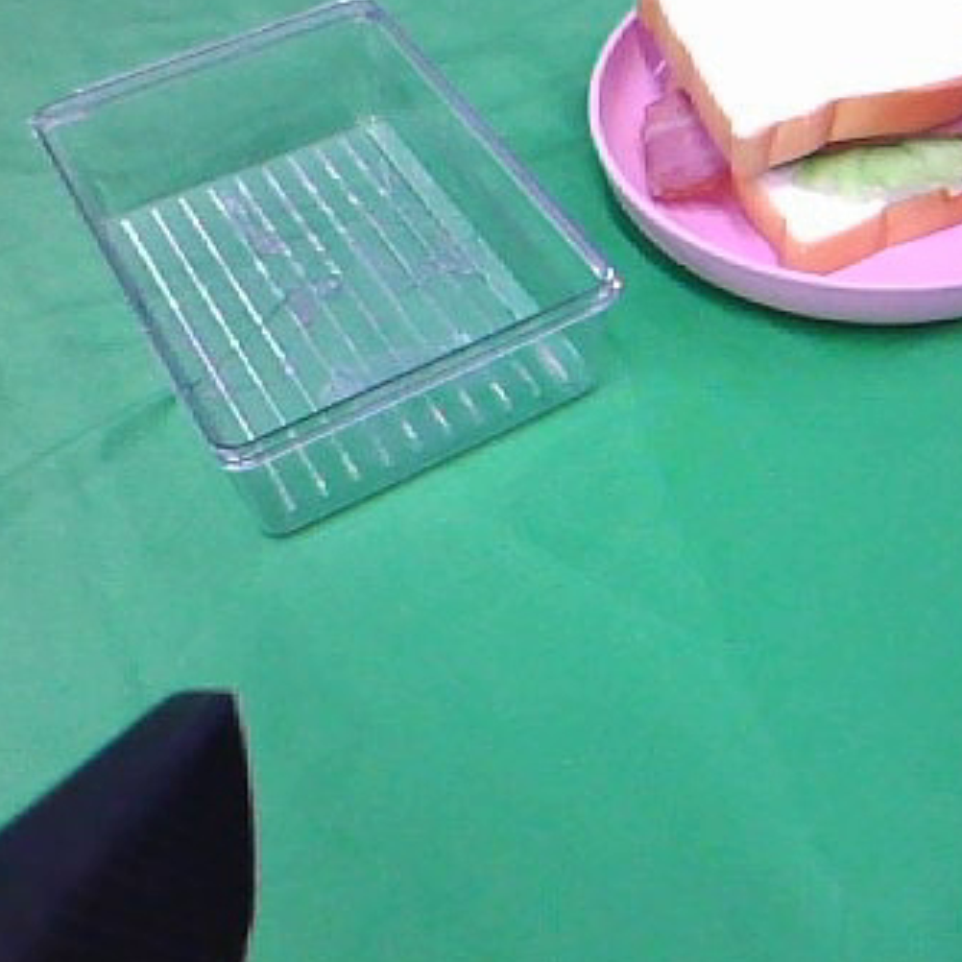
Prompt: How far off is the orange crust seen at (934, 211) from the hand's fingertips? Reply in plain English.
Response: The distance from the fingertips to the orange crust seen at (934, 211) is 41.3 centimeters.

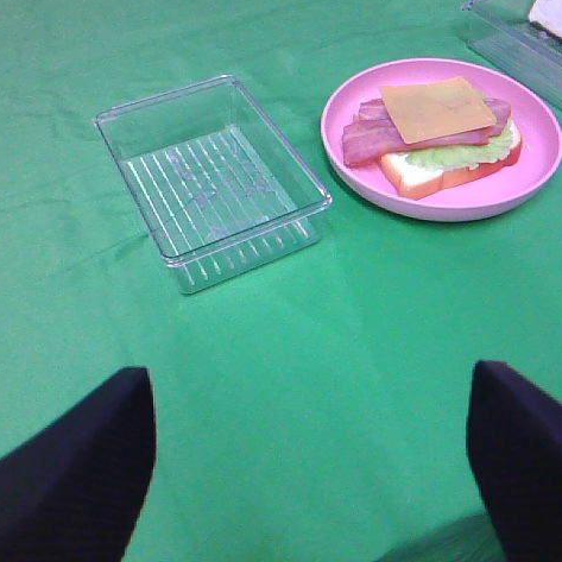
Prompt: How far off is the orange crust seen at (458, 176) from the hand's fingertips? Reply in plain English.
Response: The distance from the fingertips to the orange crust seen at (458, 176) is 41.2 centimeters.

